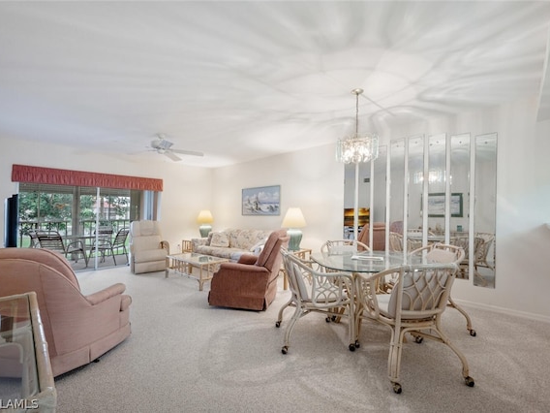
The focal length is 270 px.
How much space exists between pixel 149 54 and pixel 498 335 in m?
4.12

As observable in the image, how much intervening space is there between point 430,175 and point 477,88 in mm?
1268

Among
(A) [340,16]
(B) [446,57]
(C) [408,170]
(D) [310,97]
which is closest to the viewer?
(A) [340,16]

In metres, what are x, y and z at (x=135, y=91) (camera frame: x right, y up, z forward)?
(-1.51, 1.24, 2.95)

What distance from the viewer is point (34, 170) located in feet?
16.5

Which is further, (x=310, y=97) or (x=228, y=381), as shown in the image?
(x=310, y=97)

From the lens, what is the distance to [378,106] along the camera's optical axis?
10.7 feet

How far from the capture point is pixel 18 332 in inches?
51.6

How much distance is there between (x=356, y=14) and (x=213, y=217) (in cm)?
643

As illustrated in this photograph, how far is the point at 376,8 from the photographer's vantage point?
1697 mm

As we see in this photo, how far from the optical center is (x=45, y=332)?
1928 millimetres

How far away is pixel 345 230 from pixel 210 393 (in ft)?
11.4

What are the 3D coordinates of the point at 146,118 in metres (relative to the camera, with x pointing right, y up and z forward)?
(-1.77, 1.21, 3.77)

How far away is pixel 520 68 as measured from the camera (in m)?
2.37

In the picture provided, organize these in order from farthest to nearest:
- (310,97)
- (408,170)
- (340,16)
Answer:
(408,170) > (310,97) > (340,16)

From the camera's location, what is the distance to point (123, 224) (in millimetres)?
6584

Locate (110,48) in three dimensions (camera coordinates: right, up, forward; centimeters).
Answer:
(-131, 126, 219)

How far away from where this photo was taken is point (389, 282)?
320 cm

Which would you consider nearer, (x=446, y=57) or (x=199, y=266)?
(x=446, y=57)

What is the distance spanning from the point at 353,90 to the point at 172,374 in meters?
3.05

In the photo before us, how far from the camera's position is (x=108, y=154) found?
593cm

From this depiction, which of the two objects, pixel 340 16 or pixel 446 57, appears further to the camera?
pixel 446 57

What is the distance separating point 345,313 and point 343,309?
9 cm
